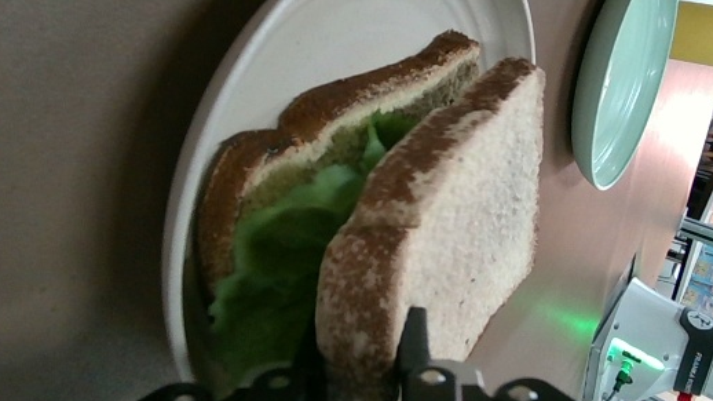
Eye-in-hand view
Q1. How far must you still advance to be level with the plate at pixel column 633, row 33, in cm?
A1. 32.1 centimetres forward.

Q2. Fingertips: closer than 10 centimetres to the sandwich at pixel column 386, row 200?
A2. Yes.

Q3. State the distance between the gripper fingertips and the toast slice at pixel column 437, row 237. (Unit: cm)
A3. It measures 4.4 centimetres.

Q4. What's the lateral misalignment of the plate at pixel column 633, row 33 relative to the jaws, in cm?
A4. Maybe 21.5 centimetres right.

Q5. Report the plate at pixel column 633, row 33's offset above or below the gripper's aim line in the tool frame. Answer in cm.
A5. Go 12.6 centimetres up.

